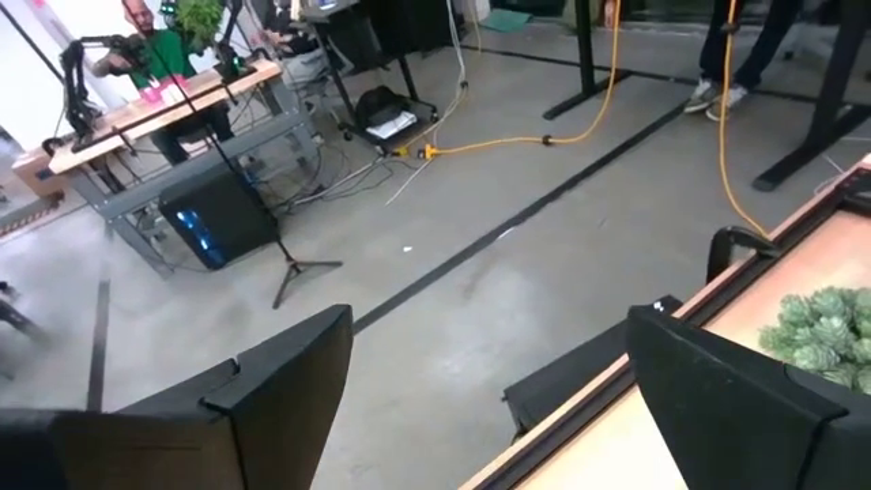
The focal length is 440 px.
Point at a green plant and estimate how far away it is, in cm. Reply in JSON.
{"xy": [204, 31], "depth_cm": 223.7}
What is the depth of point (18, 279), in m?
3.064
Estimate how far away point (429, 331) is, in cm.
179.3
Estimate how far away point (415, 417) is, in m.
1.516
